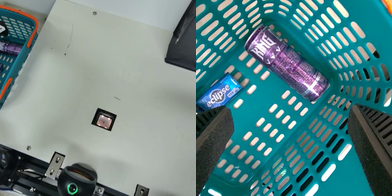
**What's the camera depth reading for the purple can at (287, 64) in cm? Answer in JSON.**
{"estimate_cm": 26.4}

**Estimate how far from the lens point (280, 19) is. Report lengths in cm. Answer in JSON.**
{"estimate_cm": 29.1}

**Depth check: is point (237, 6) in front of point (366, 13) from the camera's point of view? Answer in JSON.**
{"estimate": false}

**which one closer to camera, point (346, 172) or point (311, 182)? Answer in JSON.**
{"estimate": "point (346, 172)"}

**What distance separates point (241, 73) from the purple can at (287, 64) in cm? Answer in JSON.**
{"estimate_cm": 9.7}

